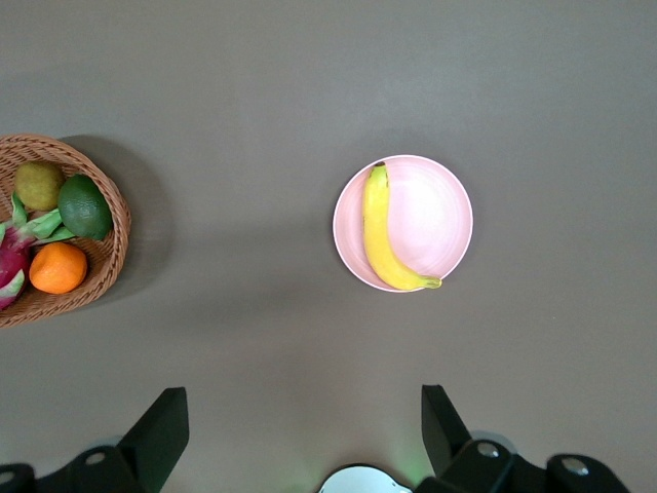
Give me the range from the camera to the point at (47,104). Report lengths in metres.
Around 0.566 metres
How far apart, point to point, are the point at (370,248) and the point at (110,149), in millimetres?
Around 405 millimetres
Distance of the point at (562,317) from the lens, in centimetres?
Around 61.2 centimetres
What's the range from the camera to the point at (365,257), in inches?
Around 23.2 inches
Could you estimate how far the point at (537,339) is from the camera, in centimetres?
Around 62.2 centimetres
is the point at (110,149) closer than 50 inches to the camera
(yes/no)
Yes
